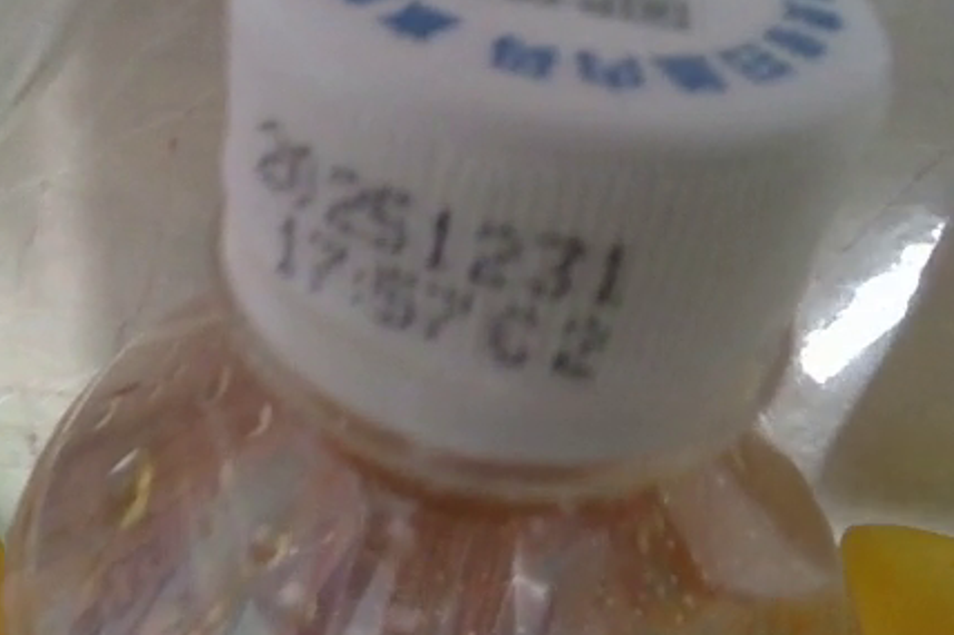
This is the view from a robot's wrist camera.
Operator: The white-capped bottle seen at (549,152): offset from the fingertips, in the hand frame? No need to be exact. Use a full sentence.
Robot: The displacement from the fingertips to the white-capped bottle seen at (549,152) in the end-effector frame is 0.01 m to the right, 0.06 m up and 0.02 m back.
